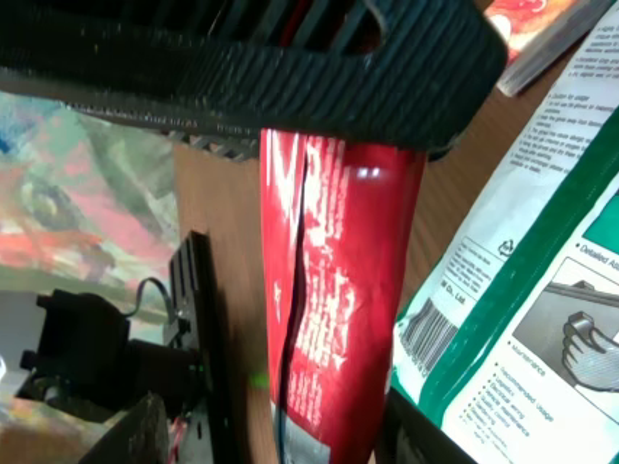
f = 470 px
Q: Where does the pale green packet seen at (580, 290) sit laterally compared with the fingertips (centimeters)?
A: Roughly 11.7 cm to the right.
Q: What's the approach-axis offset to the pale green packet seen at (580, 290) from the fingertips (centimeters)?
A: 7.9 cm from the fingertips.
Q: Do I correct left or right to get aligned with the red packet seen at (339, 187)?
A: Should be right.
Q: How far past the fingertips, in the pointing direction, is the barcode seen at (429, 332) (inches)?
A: Something like 5.0 in.
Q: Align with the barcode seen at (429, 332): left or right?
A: Pretty sure it's right.
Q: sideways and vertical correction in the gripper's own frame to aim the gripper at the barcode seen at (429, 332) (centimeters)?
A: It's 8.4 cm to the right and 5.9 cm down in the gripper's frame.
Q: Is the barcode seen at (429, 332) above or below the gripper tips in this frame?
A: In the frame, the barcode seen at (429, 332) is above the gripper tips.
